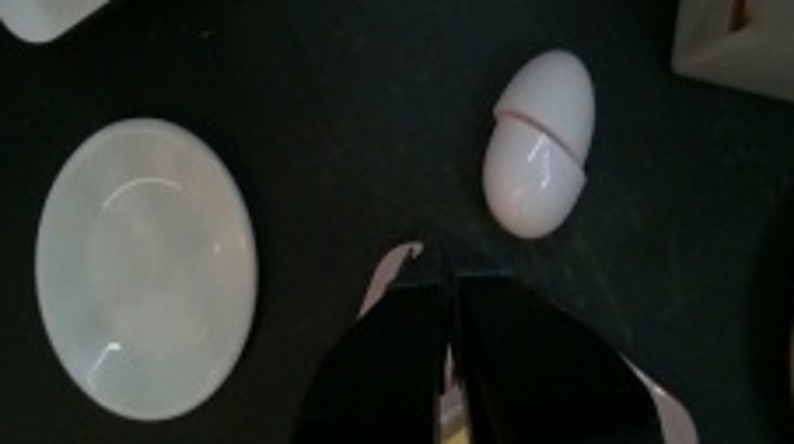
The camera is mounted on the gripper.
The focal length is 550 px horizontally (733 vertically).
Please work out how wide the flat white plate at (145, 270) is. about 10.4 cm
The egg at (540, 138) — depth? about 21.5 cm
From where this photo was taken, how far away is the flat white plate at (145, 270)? about 25.1 cm
